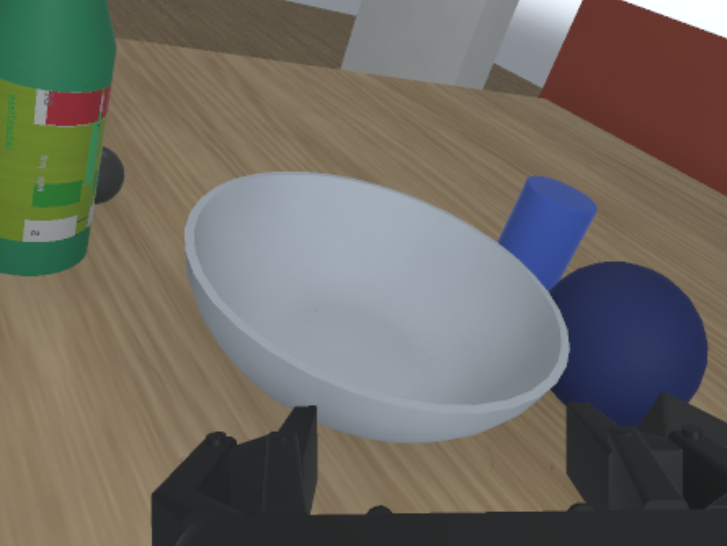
Input: what in-plane offset gets the end effector aligned with the cylinder @ (548, 228) in the wrist cam view
Output: Translate 0.062 m to the right and 0.050 m up.
Input: what in-plane offset gets the end effector aligned with the bowl @ (371, 306) in the wrist cam view
Output: Translate 0.020 m to the left and 0.016 m up.
Input: what in-plane offset gets the end effector aligned with the bottle @ (40, 93) in the wrist cam view
Output: Translate 0.124 m to the left and 0.098 m up.
Input: what in-plane offset gets the end effector aligned with the ball @ (628, 340) in the wrist cam view
Output: Translate 0.073 m to the right and 0.013 m up.
Input: what in-plane offset gets the end effector aligned with the spot at (557, 471) in the wrist cam view
Output: Translate 0.048 m to the right and 0.035 m down.
